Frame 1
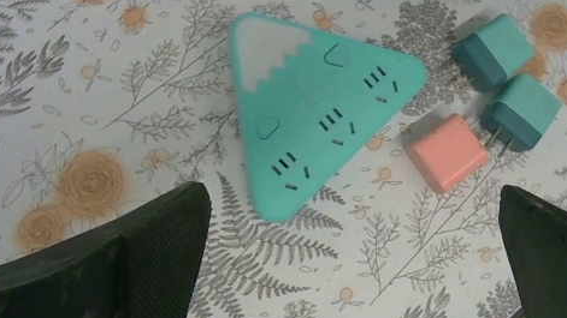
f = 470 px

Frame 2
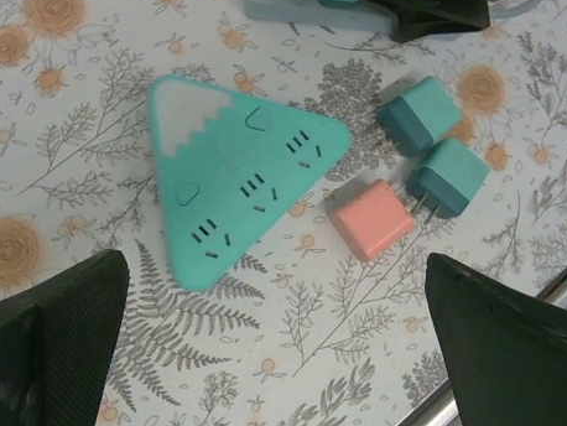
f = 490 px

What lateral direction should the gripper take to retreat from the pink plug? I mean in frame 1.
left
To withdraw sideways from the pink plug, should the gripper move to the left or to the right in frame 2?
left
